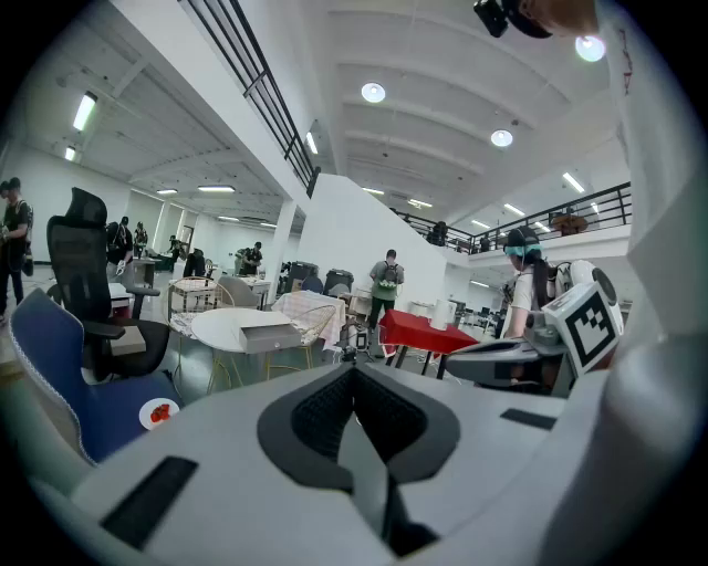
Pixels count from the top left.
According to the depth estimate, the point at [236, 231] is 5.56 m from the camera.
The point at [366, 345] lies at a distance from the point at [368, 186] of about 7.91 m.
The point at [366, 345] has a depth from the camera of 2.30 m.
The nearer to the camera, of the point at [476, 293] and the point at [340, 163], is the point at [340, 163].
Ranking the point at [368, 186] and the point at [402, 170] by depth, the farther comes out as the point at [368, 186].
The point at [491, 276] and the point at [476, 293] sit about 1.14 m from each other.
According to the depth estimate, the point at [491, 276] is 6.65 m from the camera.
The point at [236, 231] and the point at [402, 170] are 7.16 m apart.
